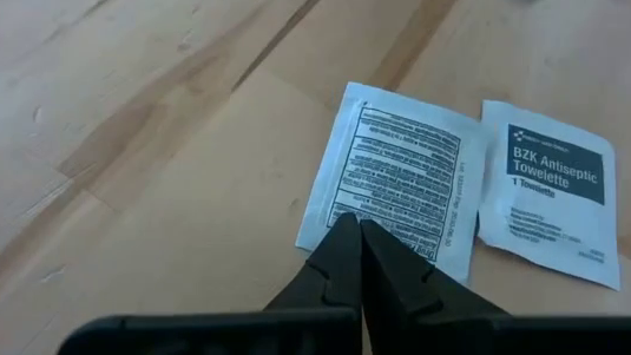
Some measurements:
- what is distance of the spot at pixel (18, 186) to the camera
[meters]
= 0.103
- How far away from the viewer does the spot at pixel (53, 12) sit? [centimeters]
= 12.3
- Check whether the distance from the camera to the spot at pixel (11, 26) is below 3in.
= No.
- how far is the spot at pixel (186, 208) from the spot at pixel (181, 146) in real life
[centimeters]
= 1.9
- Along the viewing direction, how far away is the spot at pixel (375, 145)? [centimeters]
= 11.8
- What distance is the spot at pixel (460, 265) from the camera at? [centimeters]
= 11.0
